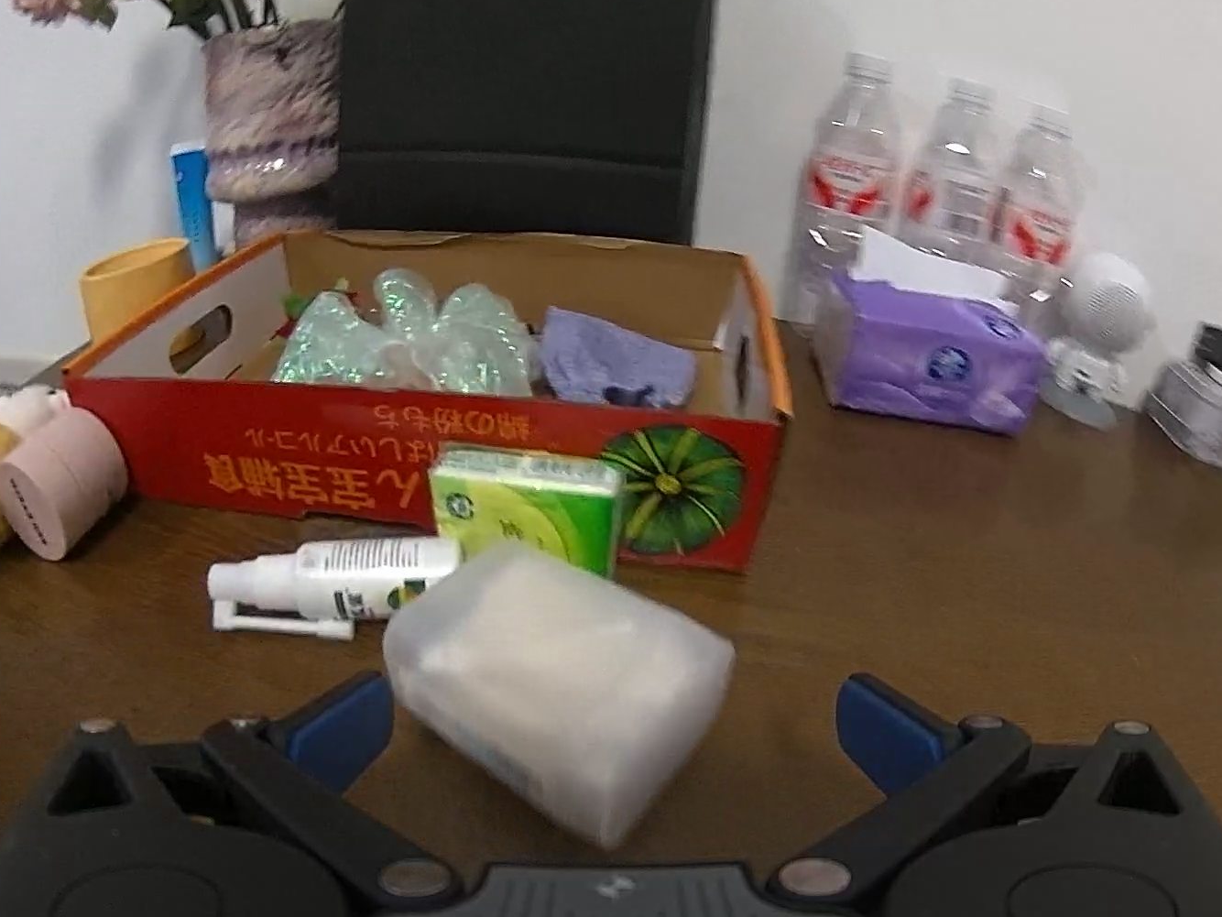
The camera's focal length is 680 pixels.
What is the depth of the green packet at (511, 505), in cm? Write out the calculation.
Real size ≈ 6.6 cm
Endpoints: (431, 495), (620, 520)
Size in pixels = √((620 - 431)² + (520 - 495)²) = 191 px
Depth = focal length × real size / size in pixels = 680 × 6.6 / 191 = 23.5 cm
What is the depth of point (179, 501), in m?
0.278
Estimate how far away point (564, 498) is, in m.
0.227
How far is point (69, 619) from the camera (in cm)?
21.3
